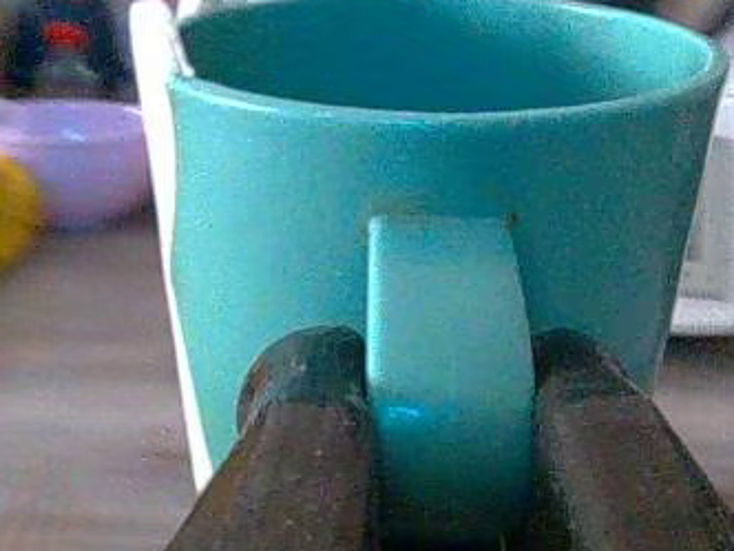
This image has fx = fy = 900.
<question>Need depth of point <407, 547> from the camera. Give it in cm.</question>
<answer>approx. 8.1 cm</answer>
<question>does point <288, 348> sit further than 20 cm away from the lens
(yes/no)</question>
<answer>no</answer>
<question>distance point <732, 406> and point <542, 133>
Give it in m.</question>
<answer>approx. 0.305 m</answer>
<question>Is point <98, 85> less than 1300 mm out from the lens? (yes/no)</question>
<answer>yes</answer>
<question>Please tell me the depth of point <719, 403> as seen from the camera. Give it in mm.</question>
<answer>approx. 366 mm</answer>
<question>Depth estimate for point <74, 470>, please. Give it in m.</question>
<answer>approx. 0.286 m</answer>
